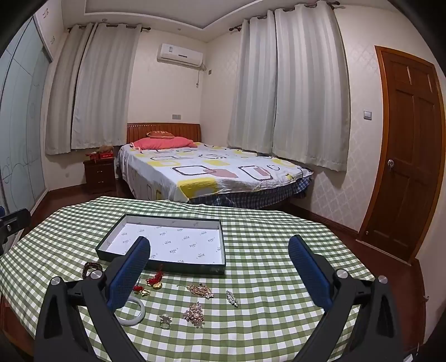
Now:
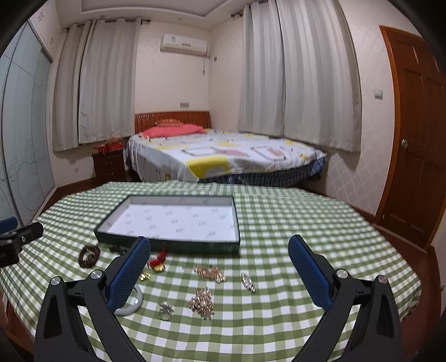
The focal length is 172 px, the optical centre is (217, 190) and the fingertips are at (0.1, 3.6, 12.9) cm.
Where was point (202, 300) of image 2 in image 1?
[195, 313]
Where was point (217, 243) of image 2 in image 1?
[206, 265]
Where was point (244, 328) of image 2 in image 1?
[229, 335]
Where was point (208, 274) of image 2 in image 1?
[199, 291]
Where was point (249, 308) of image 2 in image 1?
[232, 319]
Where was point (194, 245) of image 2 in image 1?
[186, 266]
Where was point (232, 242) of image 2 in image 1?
[219, 264]
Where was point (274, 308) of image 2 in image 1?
[253, 320]
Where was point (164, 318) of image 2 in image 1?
[164, 327]
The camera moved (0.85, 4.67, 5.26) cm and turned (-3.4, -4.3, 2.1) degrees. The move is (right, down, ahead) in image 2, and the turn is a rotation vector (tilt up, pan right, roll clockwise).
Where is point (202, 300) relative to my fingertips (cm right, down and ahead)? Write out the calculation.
Same point in image 1: (195, 313)
Lens distortion: too large to triangulate
Depth by eye ≈ 22.1 cm
Right of the camera ≈ -2.3 cm
Down from the camera ≈ 16.7 cm
From the fingertips = (right, down, depth) - fingertips = (-2.3, 16.7, 22.1) - (0.1, 3.6, 12.9) = (-2.4, 13.1, 9.2) cm
Between the fingers? no
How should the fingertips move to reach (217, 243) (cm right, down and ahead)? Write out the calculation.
Same point in image 1: (206, 265)
Lens distortion: too large to triangulate
Depth by eye ≈ 30.9 cm
Right of the camera ≈ 0.0 cm
Down from the camera ≈ 9.8 cm
From the fingertips = (right, down, depth) - fingertips = (0.0, 9.8, 30.9) - (0.1, 3.6, 12.9) = (-0.1, 6.2, 18.0) cm
Between the fingers? no
